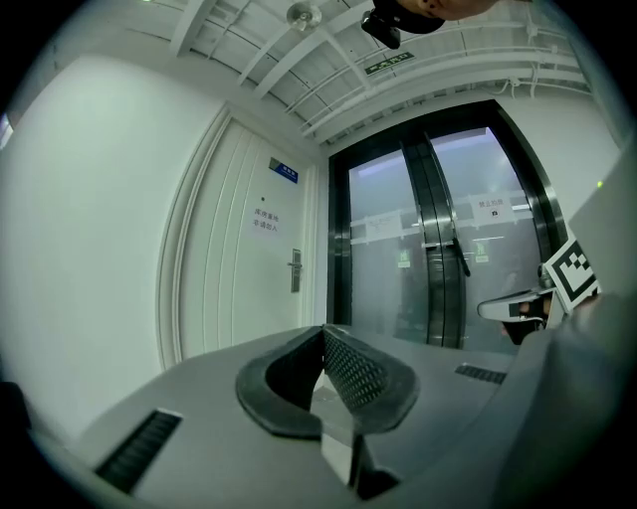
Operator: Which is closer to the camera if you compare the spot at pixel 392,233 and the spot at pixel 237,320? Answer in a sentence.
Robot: The spot at pixel 237,320 is closer to the camera.
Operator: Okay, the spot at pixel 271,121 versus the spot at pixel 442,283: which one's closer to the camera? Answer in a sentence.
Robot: That would be the spot at pixel 442,283.
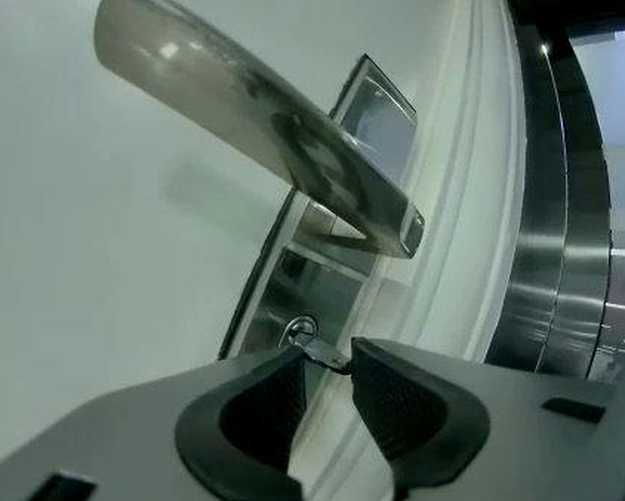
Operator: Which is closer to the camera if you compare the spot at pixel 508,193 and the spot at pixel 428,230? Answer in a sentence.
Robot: The spot at pixel 428,230 is closer to the camera.
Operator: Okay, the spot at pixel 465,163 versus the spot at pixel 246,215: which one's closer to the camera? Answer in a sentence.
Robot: That would be the spot at pixel 246,215.
